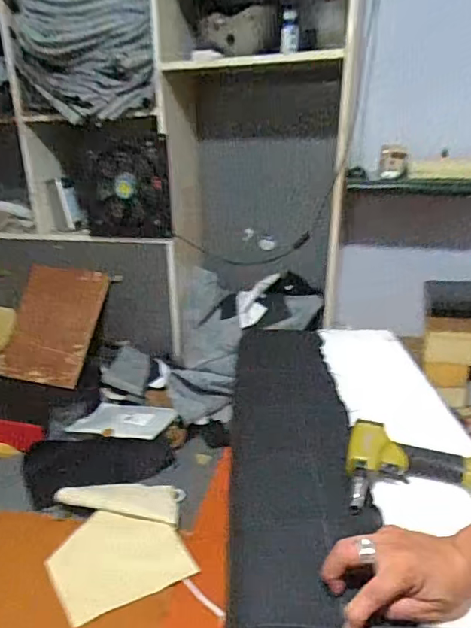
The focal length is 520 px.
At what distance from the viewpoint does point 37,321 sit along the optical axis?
5.544 ft

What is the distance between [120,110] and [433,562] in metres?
1.479

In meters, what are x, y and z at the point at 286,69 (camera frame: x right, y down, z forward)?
(0.135, -0.675, 1.618)

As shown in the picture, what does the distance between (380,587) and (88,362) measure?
55.01 inches

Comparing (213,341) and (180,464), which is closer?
(180,464)

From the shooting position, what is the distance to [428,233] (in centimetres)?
185.2

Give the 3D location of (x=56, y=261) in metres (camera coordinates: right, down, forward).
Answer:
(-0.649, -0.177, 1.871)

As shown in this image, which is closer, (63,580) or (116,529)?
(63,580)

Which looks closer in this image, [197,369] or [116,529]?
[116,529]

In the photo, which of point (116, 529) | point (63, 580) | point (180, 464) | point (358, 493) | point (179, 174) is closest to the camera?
point (358, 493)

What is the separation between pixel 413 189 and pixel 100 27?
1.020 meters

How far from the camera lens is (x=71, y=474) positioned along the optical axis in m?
1.318

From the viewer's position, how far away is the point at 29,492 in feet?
4.132

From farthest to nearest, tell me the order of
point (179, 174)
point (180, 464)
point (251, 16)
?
point (179, 174)
point (251, 16)
point (180, 464)

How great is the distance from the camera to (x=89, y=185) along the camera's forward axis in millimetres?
1733

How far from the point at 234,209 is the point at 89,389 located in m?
0.790

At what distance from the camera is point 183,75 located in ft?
5.379

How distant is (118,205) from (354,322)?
3.445ft

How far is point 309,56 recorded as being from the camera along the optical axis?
4.905 ft

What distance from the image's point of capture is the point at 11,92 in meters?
1.685

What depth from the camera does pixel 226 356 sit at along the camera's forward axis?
170.2cm

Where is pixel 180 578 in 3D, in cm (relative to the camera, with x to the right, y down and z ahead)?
(-11.1, 54.0, 97.0)

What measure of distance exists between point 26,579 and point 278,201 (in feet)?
4.870
